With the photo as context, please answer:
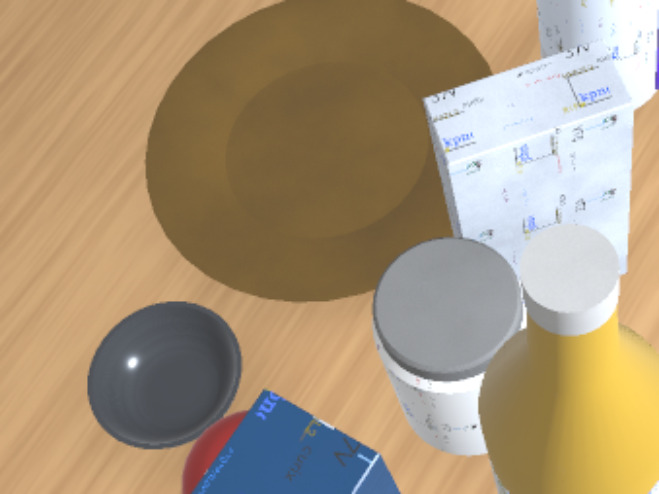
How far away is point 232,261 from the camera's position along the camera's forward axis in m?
0.721

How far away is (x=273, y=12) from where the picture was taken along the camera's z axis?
80.2 centimetres

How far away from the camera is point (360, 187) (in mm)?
737

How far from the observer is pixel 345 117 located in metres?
0.764

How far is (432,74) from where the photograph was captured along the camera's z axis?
759mm

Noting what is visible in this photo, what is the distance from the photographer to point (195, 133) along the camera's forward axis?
30.44 inches

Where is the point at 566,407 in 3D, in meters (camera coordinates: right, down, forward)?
(0.082, 0.055, 0.409)

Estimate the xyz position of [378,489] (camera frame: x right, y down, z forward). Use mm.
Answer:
(19, 96, 471)

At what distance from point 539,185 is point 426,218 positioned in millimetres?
145

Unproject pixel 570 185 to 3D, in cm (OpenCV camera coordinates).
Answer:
(11.7, -3.0, 57.9)

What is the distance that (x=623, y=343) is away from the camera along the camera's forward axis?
0.414 metres

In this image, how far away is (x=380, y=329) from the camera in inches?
22.11

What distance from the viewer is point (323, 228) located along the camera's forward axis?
0.729m
